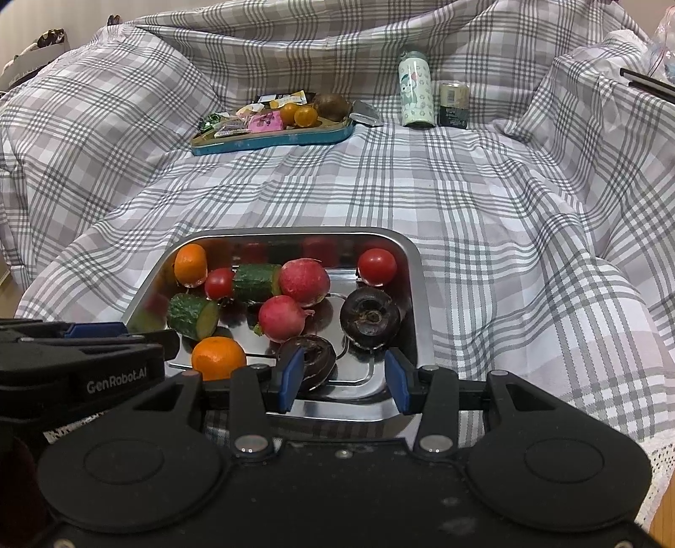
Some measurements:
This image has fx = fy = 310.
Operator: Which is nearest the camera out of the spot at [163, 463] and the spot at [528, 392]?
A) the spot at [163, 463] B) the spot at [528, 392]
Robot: A
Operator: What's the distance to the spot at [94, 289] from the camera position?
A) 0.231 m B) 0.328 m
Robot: A
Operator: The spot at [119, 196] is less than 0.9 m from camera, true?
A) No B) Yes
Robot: B
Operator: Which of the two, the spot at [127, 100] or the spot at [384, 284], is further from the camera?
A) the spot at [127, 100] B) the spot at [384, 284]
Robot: A
